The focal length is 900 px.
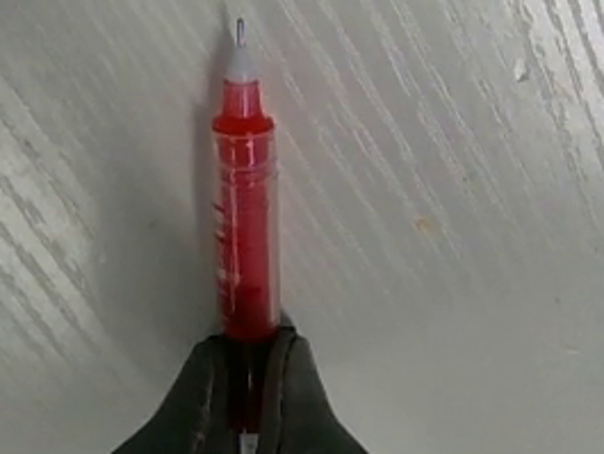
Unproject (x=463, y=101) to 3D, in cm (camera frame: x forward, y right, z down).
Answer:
(13.8, 2.4, -1.9)

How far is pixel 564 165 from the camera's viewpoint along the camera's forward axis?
0.471 feet

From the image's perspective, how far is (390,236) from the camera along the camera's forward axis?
146 millimetres

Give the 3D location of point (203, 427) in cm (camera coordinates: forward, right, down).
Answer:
(10.3, -1.1, 2.3)

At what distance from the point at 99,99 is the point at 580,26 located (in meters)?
0.072

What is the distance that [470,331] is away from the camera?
15.5 centimetres

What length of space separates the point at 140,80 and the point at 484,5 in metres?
0.051

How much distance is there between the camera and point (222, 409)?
108mm

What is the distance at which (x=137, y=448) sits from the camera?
9.6 centimetres

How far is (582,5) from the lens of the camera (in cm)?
13.3

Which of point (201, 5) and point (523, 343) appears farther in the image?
point (523, 343)

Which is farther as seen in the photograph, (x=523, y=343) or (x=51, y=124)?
(x=523, y=343)

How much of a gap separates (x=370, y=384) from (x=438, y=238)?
30mm

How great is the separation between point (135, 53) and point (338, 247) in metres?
0.044

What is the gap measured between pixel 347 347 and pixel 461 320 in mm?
20

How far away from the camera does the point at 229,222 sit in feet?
0.444

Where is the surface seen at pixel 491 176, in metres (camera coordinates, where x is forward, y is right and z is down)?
(0.143, 0.030, -0.008)

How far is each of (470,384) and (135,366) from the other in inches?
2.31

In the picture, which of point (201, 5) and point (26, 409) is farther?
point (26, 409)

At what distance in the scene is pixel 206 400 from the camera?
0.112 m

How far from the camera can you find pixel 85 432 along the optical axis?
15.7 cm
